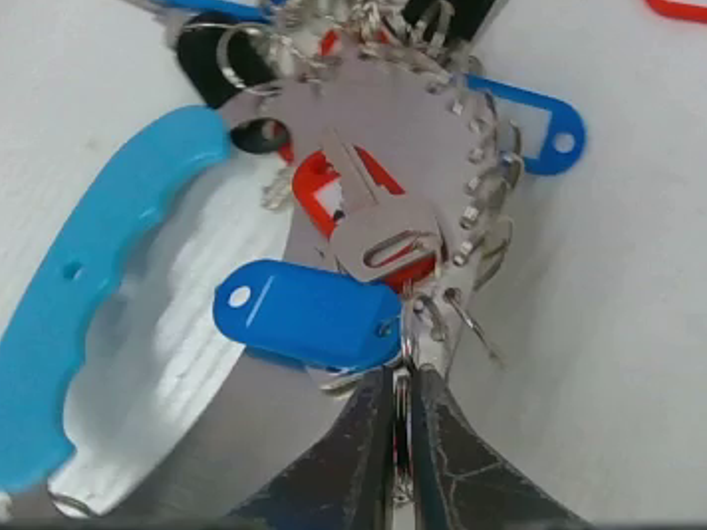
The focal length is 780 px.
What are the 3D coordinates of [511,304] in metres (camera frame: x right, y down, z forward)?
(0.044, 0.011, 0.213)

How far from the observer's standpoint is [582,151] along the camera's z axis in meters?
0.218

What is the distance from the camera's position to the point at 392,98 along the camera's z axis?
19.7 cm

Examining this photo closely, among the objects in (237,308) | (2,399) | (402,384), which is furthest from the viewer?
(2,399)

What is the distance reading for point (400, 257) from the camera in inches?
6.76

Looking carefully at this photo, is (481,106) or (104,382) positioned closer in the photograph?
(481,106)

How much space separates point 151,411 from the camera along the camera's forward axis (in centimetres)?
22.4

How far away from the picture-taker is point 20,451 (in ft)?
0.616

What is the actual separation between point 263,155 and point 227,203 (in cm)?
1.7

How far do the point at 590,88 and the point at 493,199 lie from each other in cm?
6.3

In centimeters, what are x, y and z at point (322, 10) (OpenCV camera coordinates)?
(-0.9, -7.5, 23.4)

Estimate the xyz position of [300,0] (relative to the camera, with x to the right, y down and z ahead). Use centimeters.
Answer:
(-1.5, -7.8, 23.5)

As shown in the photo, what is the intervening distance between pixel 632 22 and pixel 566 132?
0.039m

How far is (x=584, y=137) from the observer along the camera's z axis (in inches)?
8.59

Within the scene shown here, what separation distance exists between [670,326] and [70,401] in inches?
6.73

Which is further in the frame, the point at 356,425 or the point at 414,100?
the point at 414,100

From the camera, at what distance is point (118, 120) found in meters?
0.241

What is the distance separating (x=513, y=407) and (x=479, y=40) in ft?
0.351

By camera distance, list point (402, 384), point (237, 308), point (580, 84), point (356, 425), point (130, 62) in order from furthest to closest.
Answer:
point (130, 62), point (580, 84), point (237, 308), point (402, 384), point (356, 425)

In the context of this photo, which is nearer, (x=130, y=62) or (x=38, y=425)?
(x=38, y=425)

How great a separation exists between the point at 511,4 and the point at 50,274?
150 mm

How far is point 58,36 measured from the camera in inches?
9.80

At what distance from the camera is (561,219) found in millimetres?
215
